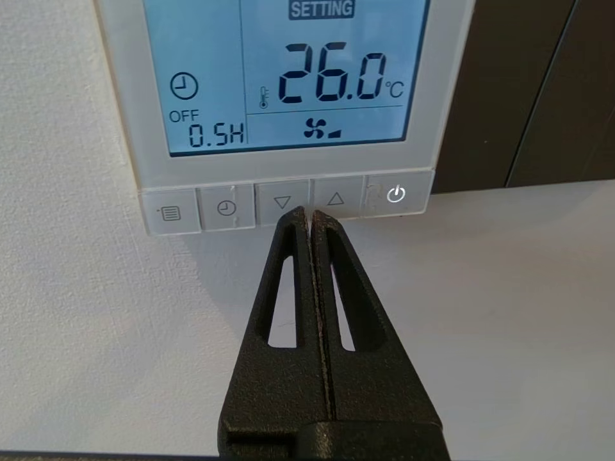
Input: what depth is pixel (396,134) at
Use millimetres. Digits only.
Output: 112
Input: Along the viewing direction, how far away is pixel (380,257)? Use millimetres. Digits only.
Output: 152
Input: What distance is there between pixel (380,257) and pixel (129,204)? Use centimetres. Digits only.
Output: 9
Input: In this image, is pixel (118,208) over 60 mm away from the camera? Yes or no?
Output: yes
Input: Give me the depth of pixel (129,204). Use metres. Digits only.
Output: 0.13
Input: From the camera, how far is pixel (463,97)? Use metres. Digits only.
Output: 0.12
